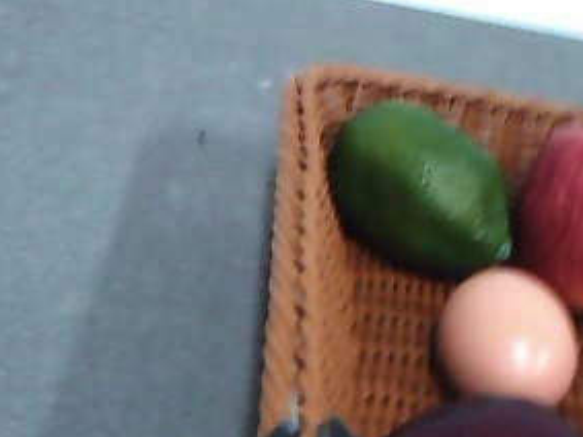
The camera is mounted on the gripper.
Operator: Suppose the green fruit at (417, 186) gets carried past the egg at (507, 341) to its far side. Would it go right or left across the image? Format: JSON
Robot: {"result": "right"}
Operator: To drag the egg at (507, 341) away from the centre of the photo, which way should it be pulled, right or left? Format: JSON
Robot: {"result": "right"}
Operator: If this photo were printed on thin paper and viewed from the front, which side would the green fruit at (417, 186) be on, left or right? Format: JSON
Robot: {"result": "right"}
